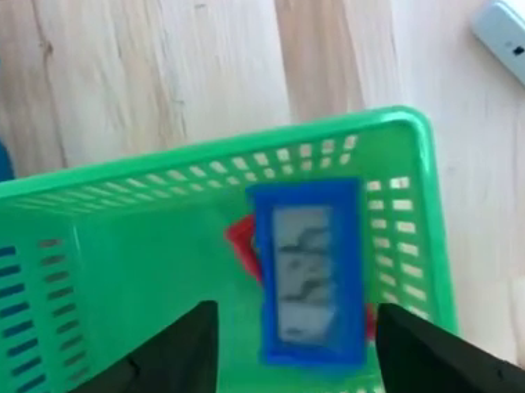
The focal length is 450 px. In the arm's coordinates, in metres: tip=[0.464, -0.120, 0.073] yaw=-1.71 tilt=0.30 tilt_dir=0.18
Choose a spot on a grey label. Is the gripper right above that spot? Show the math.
Grey label: pixel (305, 276)
Spot straight below the gripper: (301, 288)
Error right in the image ≈ 0.001 m
Error up in the image ≈ 0.004 m
Image right, in the arm's axes = (cos(yaw), sin(yaw)) = (cos(-1.71), sin(-1.71)) = (-0.139, -0.990)
Image up, in the arm's axes = (-sin(yaw), cos(yaw)) = (0.990, -0.139)
Move = error right * image right + error up * image up = 0.001 * (-0.139, -0.990) + 0.004 * (0.990, -0.139) = (0.004, -0.002) m
Target = tip + move = (0.464, -0.120) + (0.004, -0.002) = (0.468, -0.122) m
Length of the move = sqrt(0.004^2 + (-0.002)^2) = 0.004 m
Lined up (within 0.02 m)? 0.004 < 0.02, so yes
